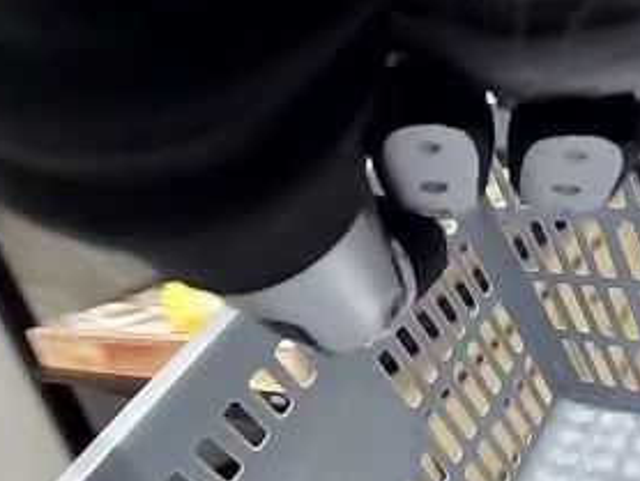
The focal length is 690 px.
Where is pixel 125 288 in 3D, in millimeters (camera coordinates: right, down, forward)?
(-334, 83, 1300)

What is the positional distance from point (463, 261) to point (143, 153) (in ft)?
0.809

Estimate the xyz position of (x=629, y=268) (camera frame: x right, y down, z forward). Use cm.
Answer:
(13.2, 1.2, 28.1)

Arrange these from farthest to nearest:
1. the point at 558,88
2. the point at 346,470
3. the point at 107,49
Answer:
the point at 346,470 → the point at 558,88 → the point at 107,49

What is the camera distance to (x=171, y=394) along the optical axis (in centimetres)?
24.1

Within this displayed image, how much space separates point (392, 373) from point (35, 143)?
9.13 inches

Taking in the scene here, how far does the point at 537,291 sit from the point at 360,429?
4.19 inches

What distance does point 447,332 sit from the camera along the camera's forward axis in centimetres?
28.9

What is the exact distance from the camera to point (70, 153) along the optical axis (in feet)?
0.226

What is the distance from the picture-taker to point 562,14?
0.071 metres

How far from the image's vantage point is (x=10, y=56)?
0.056m

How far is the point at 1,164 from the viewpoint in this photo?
0.078m

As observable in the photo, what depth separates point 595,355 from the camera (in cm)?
33.1

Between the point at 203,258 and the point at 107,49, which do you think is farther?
the point at 203,258

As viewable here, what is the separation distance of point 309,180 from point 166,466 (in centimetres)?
17.8

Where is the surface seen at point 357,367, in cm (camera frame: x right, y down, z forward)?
(1.5, 4.7, 26.5)

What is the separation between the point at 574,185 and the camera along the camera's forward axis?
96 millimetres

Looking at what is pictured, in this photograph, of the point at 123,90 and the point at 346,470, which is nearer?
the point at 123,90

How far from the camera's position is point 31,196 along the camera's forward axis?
8.3 cm

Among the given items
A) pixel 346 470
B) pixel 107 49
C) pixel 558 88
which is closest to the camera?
pixel 107 49

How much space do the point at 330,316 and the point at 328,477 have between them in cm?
17.9
